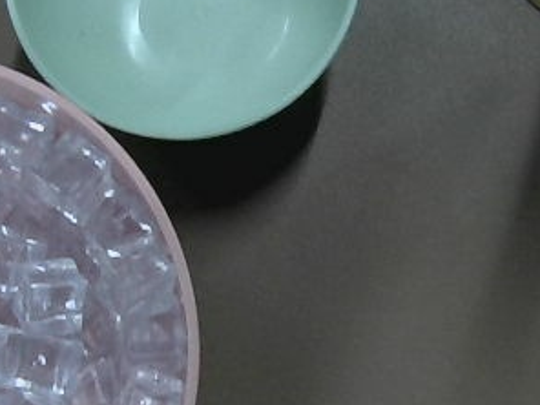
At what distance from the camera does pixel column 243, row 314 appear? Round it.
0.36 m
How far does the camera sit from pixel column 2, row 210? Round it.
0.31 m
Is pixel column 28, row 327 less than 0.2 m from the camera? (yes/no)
no
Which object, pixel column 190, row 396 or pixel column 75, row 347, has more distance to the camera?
pixel column 75, row 347
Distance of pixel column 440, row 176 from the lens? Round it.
0.36 m
